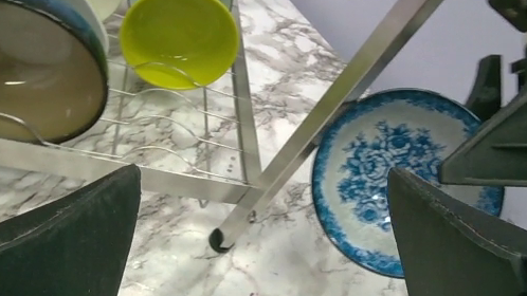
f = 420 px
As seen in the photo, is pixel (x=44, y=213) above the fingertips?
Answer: No.
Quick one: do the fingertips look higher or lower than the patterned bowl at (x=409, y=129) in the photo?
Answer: Lower.
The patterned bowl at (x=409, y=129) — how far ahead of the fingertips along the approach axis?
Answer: Roughly 3.8 in.
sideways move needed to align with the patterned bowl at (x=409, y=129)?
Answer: Right: 3.6 in.
